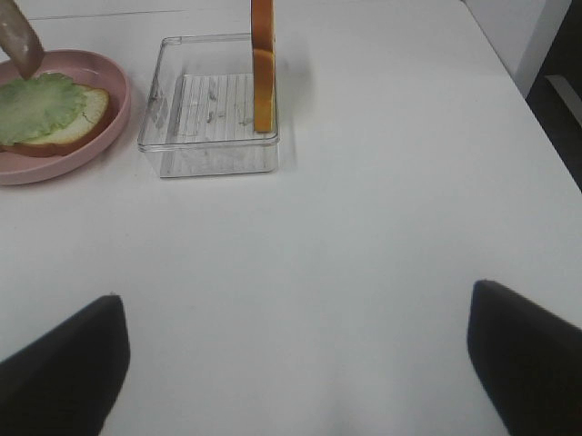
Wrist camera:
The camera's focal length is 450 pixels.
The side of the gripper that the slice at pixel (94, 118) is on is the left.
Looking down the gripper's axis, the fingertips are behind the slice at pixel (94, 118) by 0.384 m.
